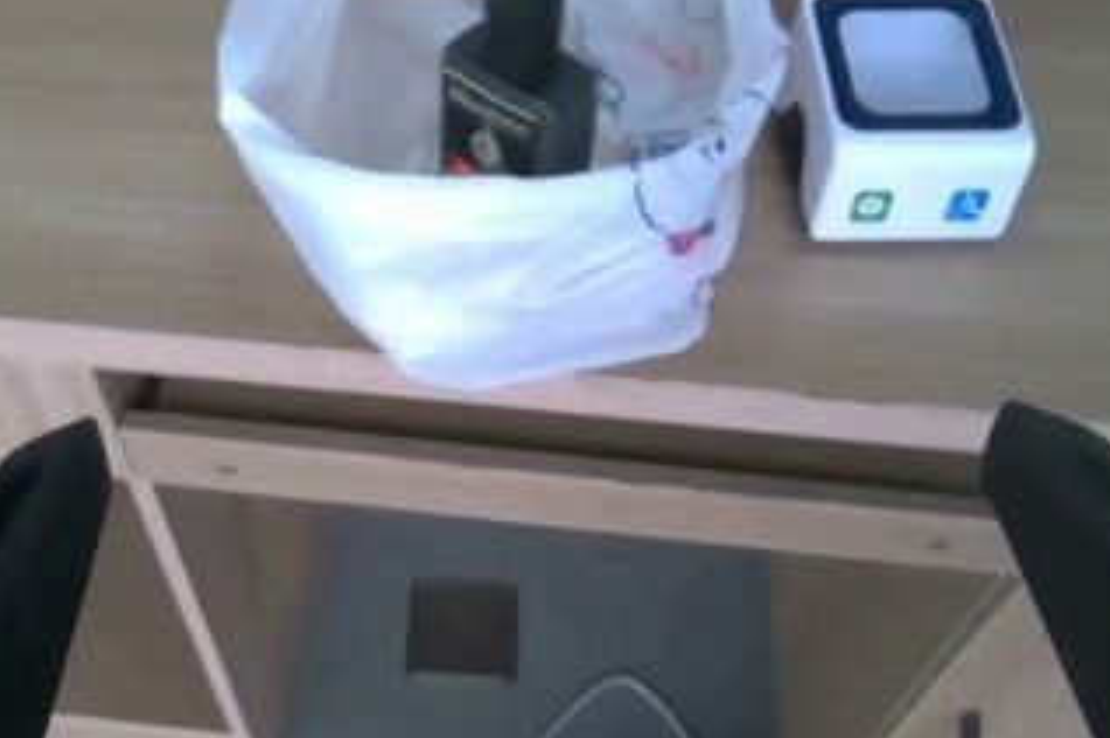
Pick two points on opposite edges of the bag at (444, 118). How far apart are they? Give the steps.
Physical size ≈ 22.4 cm
Edge pixels: (222, 118), (765, 118)
Size in pixels = 765 − 222 = 543 px
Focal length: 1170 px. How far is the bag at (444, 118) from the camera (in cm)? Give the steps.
Distance from the camera = focal length × physical size ÷ size in pixels = 1170 × 22.4 ÷ 543 = 48.3 cm
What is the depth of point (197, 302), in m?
0.53
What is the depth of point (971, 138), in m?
0.52
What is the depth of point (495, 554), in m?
1.27
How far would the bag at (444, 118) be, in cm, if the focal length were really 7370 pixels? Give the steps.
Distance from the camera = focal length × physical size ÷ size in pixels = 7370 × 22.4 ÷ 543 = 304.0 cm
